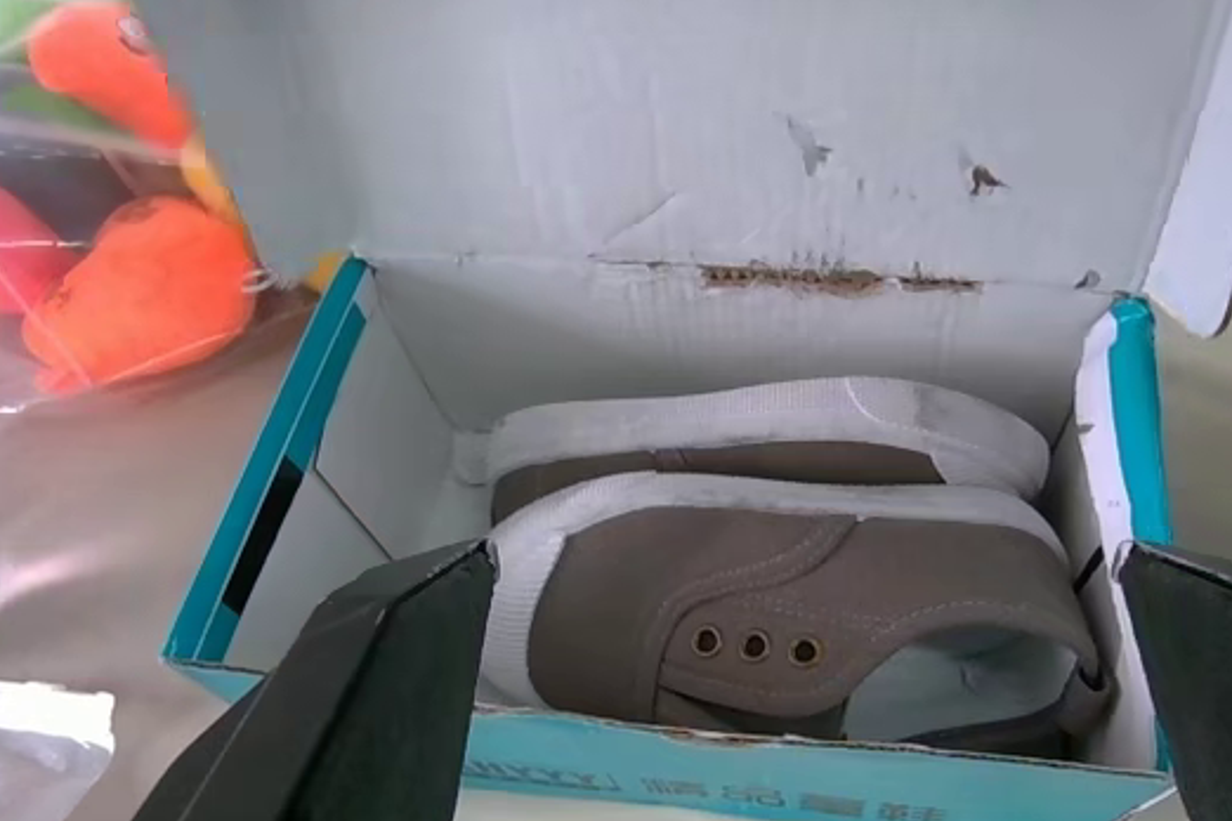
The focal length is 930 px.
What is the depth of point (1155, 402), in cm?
21.3
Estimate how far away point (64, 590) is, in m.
0.318
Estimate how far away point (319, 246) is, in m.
0.236
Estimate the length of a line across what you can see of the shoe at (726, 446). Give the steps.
Actual span ≈ 18.0 cm
Edge pixels: (456, 457), (1039, 434)
Span in the image = sqrt((1039 - 456)^2 + (457 - 434)^2) = 583 px
